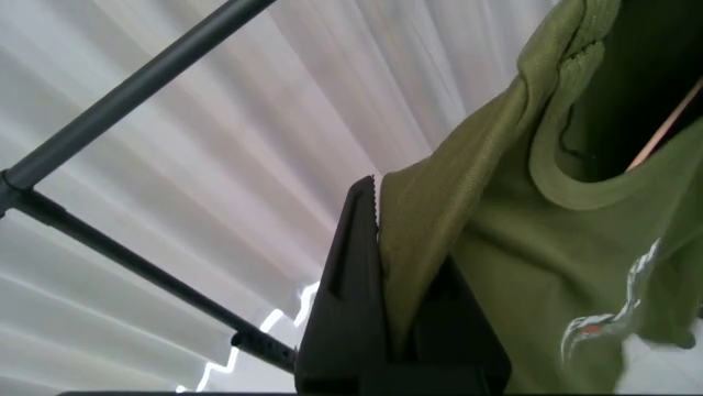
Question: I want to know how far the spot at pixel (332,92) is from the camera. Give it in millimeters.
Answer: 1097 mm.

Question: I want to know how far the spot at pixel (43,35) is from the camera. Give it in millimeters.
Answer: 774 mm.

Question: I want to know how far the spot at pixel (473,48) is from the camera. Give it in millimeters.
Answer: 1198 mm.

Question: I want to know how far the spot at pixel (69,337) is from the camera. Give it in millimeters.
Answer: 1175 mm.

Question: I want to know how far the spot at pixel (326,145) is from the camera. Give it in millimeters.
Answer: 1195 mm.

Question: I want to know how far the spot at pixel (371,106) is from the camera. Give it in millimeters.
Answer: 1171 mm.

